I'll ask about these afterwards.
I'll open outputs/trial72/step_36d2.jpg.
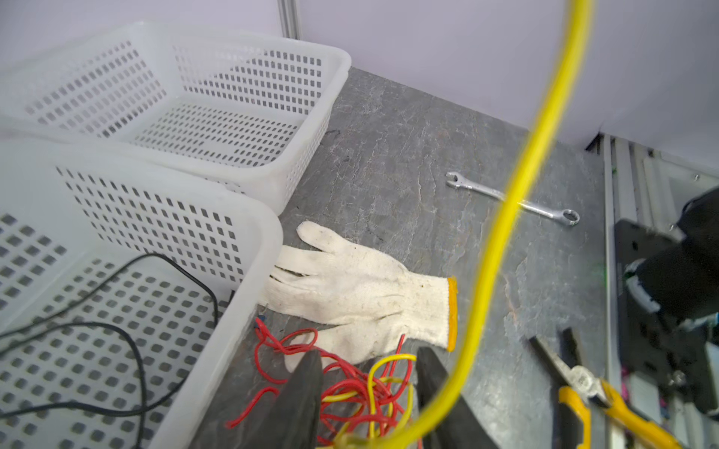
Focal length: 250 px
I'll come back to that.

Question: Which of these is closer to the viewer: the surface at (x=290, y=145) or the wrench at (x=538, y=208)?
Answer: surface at (x=290, y=145)

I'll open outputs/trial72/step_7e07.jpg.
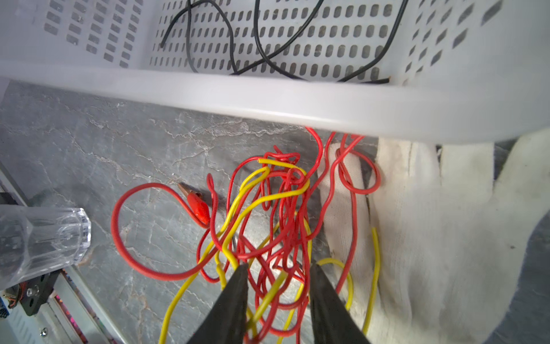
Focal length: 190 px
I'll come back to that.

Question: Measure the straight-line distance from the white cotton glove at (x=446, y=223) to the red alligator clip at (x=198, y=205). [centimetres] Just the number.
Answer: 18.8

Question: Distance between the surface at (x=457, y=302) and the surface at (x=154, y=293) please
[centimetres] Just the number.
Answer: 25.2

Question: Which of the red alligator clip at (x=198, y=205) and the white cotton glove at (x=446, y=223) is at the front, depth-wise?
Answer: white cotton glove

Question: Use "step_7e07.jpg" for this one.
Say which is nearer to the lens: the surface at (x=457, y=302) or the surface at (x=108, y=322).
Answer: surface at (x=457, y=302)

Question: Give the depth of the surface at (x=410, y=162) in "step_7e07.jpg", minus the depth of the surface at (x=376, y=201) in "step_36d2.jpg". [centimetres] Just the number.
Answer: -21.5

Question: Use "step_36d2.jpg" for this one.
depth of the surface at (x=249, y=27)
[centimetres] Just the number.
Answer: 57.4

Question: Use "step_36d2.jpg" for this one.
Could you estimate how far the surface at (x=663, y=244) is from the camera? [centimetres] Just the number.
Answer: 31.9

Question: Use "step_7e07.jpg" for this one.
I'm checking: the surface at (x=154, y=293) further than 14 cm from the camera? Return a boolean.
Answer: true

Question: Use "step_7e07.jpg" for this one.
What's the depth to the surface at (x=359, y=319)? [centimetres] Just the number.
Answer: 13.2

